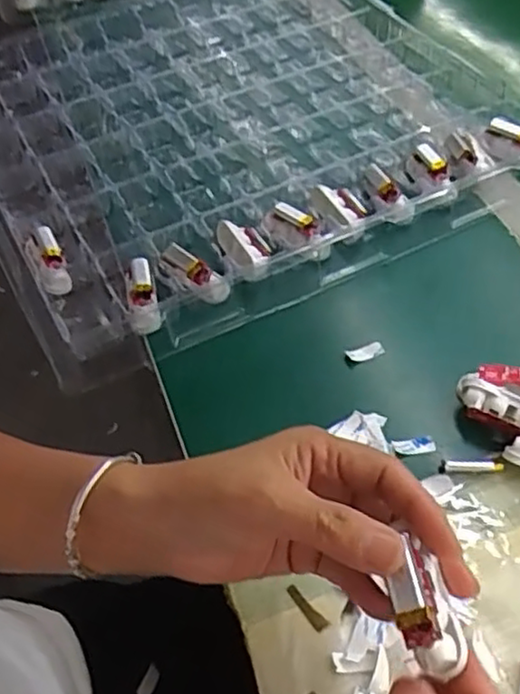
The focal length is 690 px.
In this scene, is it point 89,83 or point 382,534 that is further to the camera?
point 89,83

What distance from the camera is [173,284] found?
0.525m

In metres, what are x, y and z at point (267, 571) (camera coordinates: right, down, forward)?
(0.004, 0.109, 0.331)

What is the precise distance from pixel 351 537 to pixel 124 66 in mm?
625

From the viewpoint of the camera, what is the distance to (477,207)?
56.5 centimetres

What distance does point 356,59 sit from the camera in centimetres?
72.8

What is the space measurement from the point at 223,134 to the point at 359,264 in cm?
22.9

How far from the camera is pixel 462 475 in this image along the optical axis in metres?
0.414

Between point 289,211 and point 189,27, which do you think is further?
point 189,27

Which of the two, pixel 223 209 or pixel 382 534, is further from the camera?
pixel 223 209

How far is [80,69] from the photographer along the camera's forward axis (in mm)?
737

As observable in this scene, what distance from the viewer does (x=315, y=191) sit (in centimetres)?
57.0

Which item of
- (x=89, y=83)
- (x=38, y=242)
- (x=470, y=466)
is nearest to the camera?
(x=470, y=466)

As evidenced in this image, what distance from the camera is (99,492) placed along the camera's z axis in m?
0.324

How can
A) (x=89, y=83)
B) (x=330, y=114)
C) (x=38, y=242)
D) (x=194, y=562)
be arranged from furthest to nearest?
(x=89, y=83)
(x=330, y=114)
(x=38, y=242)
(x=194, y=562)

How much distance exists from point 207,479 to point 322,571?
0.242 feet

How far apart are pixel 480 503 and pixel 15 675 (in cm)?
30.3

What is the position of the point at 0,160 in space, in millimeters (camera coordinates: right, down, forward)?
(-240, -171, 648)

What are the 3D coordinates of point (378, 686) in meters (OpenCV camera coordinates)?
(0.058, 0.168, 0.335)

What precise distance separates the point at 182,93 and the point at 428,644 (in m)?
0.598

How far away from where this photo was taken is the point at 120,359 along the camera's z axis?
1.555ft

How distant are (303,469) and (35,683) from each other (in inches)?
9.92

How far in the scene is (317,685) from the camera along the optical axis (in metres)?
0.341
